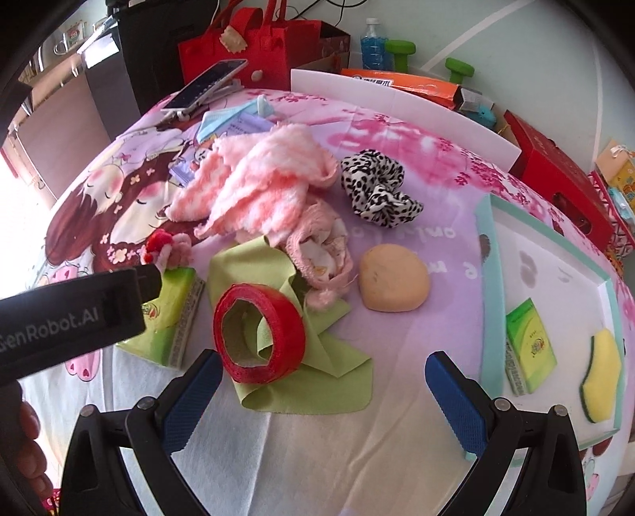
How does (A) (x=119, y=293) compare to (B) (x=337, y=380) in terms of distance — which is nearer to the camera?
(A) (x=119, y=293)

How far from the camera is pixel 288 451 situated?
11.5 centimetres

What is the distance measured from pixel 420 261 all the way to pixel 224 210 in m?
0.137

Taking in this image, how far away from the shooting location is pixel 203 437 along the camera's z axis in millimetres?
114

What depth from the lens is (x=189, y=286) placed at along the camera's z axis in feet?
0.451

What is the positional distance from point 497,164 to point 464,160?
107 mm

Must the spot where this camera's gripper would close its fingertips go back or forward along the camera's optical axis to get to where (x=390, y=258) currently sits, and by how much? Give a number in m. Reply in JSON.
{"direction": "forward", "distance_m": 0.030}

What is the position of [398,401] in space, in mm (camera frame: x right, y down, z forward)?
(47, 75, 132)

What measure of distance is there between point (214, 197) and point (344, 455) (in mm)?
208

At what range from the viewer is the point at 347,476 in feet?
0.359

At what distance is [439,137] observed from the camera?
11.37 inches

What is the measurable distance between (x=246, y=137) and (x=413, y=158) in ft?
0.605

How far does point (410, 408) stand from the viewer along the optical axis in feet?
0.427

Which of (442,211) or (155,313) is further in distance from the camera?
(442,211)

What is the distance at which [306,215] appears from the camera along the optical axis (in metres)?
0.138

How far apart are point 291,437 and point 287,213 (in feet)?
0.422

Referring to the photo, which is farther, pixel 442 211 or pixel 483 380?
pixel 442 211

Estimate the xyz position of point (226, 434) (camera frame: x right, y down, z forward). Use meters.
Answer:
(-0.057, 0.092, 0.117)

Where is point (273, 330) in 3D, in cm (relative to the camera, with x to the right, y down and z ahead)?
(-2.1, 2.2, 10.6)

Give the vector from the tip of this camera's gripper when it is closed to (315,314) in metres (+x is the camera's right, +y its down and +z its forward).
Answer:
(-0.004, -0.017, 0.005)

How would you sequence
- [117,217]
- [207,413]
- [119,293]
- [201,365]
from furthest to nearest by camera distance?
[117,217]
[207,413]
[201,365]
[119,293]

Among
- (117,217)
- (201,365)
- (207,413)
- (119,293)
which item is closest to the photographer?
(119,293)

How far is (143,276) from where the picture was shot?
3.79 inches

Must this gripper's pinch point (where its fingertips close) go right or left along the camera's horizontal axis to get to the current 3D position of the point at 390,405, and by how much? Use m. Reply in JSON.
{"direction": "right", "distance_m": 0.041}

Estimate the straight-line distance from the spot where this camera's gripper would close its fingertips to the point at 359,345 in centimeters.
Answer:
2.9

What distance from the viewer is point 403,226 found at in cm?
19.6

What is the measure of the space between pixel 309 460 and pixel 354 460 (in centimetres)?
2.6
